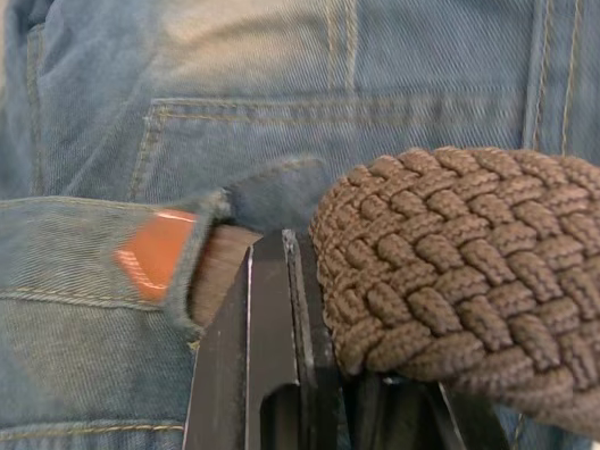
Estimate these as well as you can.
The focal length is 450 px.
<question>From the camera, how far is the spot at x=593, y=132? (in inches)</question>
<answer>4.0 in</answer>
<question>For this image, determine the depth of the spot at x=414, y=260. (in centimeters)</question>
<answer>6.1 cm</answer>
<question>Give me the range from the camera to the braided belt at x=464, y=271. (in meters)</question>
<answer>0.059 m</answer>
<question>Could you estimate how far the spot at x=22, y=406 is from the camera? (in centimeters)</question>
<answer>12.4 cm</answer>
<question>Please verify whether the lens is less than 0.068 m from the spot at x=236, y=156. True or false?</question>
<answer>false</answer>
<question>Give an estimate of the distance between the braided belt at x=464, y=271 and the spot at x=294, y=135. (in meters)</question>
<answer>0.086 m</answer>
